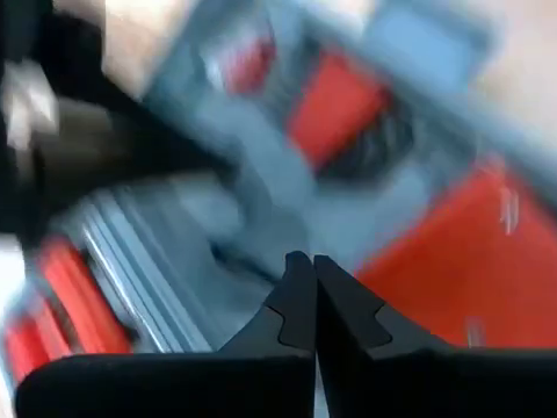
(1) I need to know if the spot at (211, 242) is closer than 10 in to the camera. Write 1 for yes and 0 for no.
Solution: 1
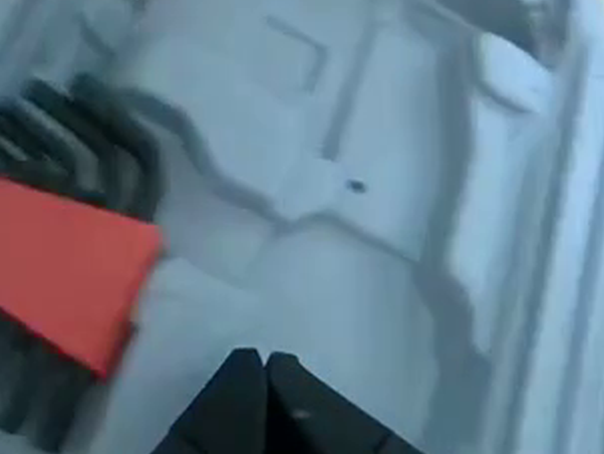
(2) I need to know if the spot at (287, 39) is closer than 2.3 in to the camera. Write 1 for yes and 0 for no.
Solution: 0
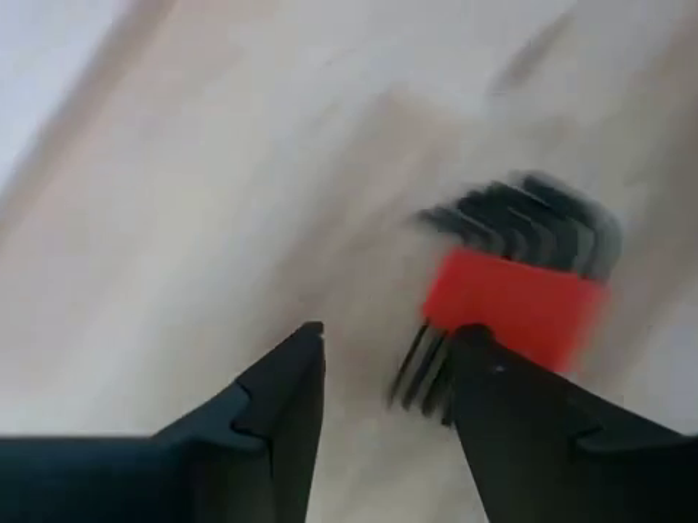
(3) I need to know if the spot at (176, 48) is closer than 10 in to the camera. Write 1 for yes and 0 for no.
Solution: 1
